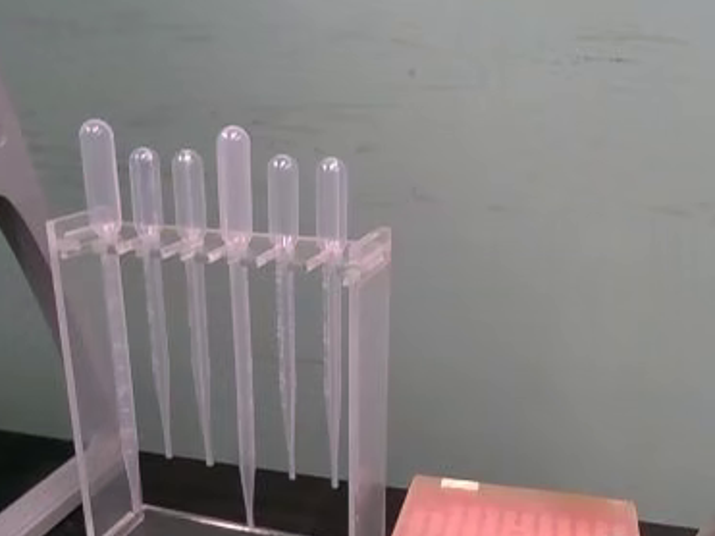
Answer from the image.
Report the depth value at point 594,89. Answer in inches. 26 inches
i need the depth for point 128,141
Answer in inches. 31 inches
Camera distance of point 193,461? Answer in inches. 20 inches
